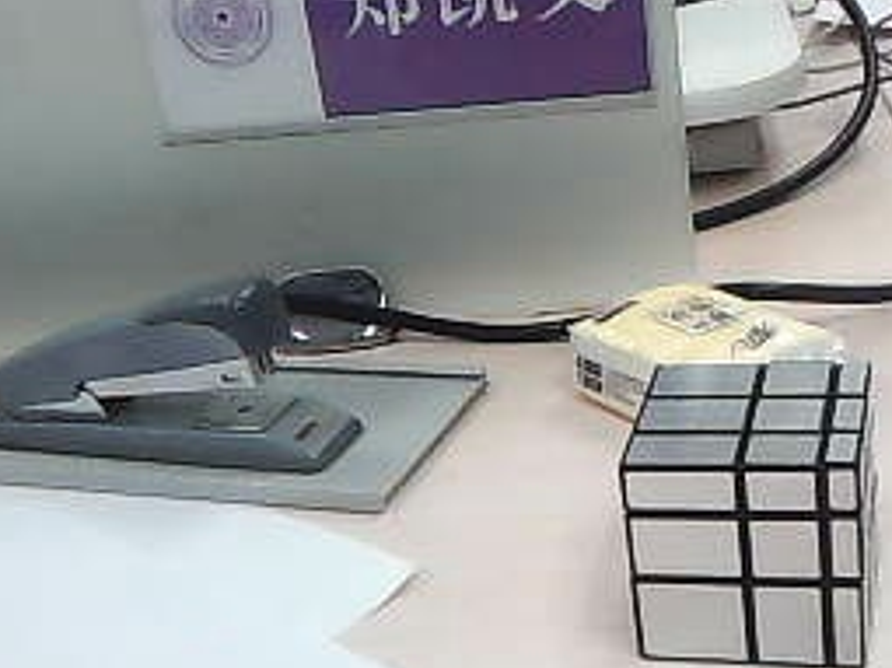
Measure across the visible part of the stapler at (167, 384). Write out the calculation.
Actual span ≈ 5.4 cm
Edge pixels: (167, 302), (167, 463)
Apparent span = 463 − 302 = 161 px
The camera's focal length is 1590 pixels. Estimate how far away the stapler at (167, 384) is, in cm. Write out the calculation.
Depth = focal length × actual span ÷ apparent span = 1590 × 5.4 ÷ 161 = 53.3 cm
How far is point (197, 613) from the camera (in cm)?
45.3
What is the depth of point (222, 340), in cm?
51.0
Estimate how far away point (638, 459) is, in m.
0.383
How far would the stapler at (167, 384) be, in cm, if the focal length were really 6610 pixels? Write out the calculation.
Depth = focal length × actual span ÷ apparent span = 6610 × 5.4 ÷ 161 = 221.7 cm
